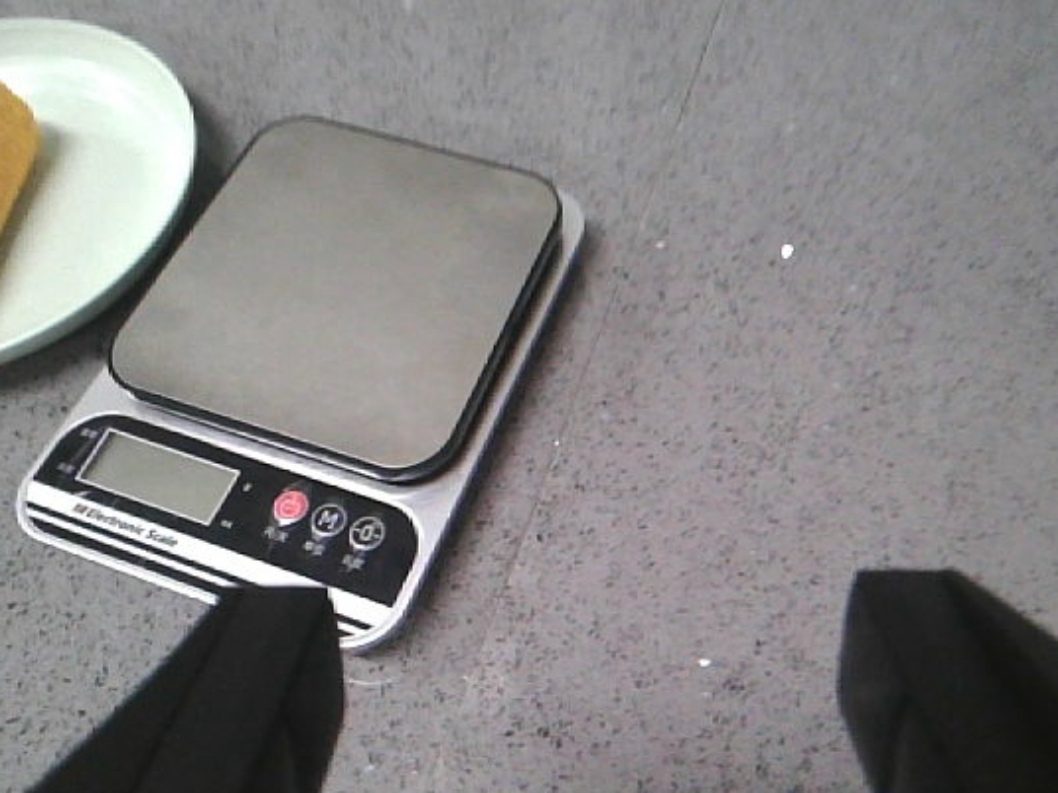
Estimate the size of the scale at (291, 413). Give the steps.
Real span ≈ 19.5 cm
Opposite edges: (194, 596), (406, 142)
Apparent span = √((406 - 194)² + (596 - 142)²) = 501 px
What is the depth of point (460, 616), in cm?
33.4
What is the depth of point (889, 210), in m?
0.427
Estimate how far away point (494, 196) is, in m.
0.385
